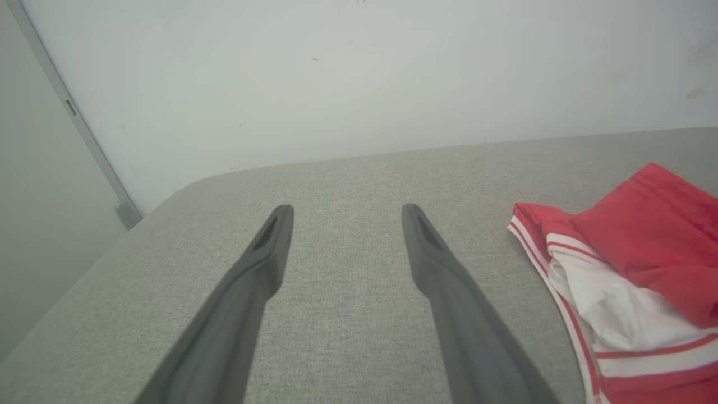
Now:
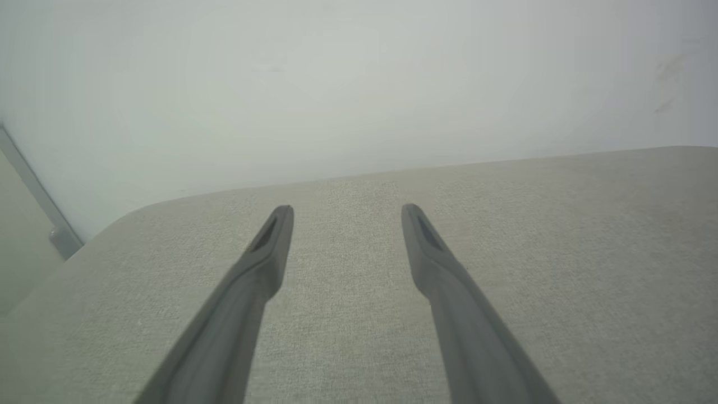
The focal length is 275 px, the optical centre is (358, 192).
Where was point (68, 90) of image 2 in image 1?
[136, 78]
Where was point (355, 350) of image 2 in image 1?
[392, 271]
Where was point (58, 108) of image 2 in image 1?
[126, 94]
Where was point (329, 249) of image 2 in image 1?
[367, 205]
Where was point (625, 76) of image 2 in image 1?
[653, 60]
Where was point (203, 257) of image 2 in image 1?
[262, 210]
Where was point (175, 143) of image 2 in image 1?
[226, 126]
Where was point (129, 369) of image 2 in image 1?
[215, 283]
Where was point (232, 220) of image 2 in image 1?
[282, 185]
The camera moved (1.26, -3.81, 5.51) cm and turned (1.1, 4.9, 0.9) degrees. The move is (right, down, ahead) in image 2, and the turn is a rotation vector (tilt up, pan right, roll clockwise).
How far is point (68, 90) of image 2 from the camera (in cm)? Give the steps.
In image 1: (136, 78)
Lens distortion: too large to triangulate
Depth by eye ≈ 52.2 cm
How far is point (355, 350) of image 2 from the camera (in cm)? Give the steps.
In image 1: (392, 271)
Lens distortion: small
Without the rotation = (392, 271) rotated by (-1.1, -4.9, -0.9) degrees = (370, 276)
Shift in y = 276 - 350 = -74 px
Pixels from centre = 276 - 192 = 84 px
Depth = (focal length * move down - pixels from centre * move ahead) / shift = (275 * (-3.81) - 84 * 5.51) / (-74) = (-1047.75 - 462.84) / (-74) = -1510.59 / (-74) = 20.4 cm
